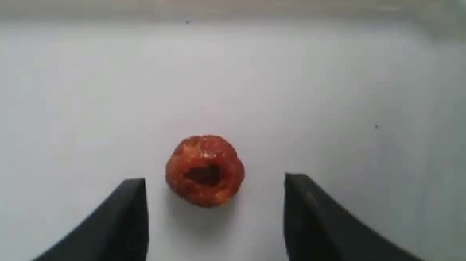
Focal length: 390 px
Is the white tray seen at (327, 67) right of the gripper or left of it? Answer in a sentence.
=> The white tray seen at (327, 67) is positioned to the gripper's right.
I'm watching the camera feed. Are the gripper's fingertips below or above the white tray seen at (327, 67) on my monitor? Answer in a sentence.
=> The gripper's fingertips appear below the white tray seen at (327, 67) in the shot.
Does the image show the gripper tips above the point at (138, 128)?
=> No.
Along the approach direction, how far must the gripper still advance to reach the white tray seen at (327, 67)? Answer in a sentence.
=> Along the tool axis, the white tray seen at (327, 67) sits beyond the tool tip by 4.4 cm.
